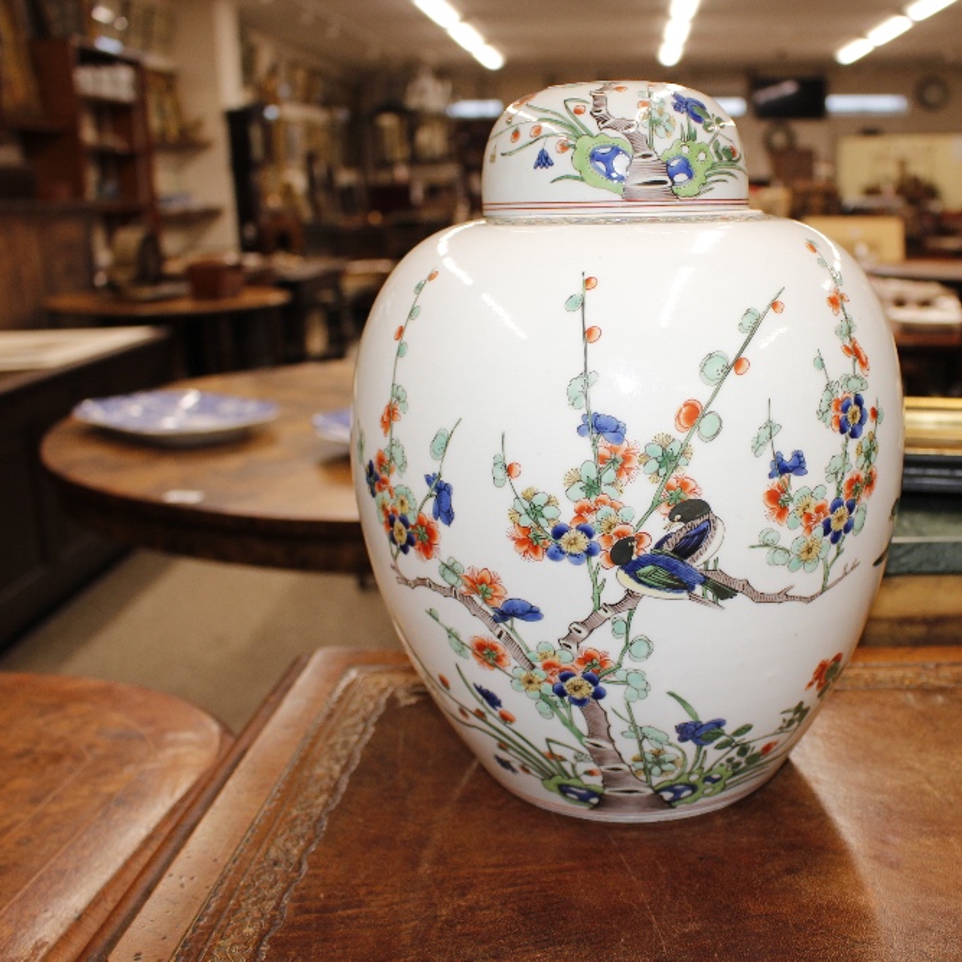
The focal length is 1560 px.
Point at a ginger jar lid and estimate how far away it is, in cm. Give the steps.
Pixel: (613, 153)
Opposite edges: (486, 156), (743, 150)
Span in pixels = √((743 − 486)² + (156 − 150)²) = 257 px
Real span ≈ 14.8 cm
Depth = focal length × real span / span in pixels = 1560 × 14.8 / 257 = 89.8 cm
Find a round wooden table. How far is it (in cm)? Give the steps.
Pixel: (227, 479)
Opposite edges: (56, 485), (351, 476)
Span in pixels = √((351 − 56)² + (485 − 476)²) = 295 px
Real span ≈ 30.2 cm
Depth = focal length × real span / span in pixels = 1560 × 30.2 / 295 = 159.7 cm
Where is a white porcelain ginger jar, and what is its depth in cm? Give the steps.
Pixel: (629, 462)
Opposite edges: (612, 87), (641, 819)
Span in pixels = √((641 − 612)² + (819 − 87)²) = 733 px
Real span ≈ 41.4 cm
Depth = focal length × real span / span in pixels = 1560 × 41.4 / 733 = 88.1 cm
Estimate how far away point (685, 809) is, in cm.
96.4
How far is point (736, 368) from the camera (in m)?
0.851
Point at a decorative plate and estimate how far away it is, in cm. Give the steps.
Pixel: (176, 416)
Opposite edges: (74, 414), (277, 416)
Span in pixels = √((277 − 74)² + (416 − 414)²) = 203 px
Real span ≈ 23.6 cm
Depth = focal length × real span / span in pixels = 1560 × 23.6 / 203 = 181.4 cm
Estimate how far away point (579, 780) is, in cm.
94.2
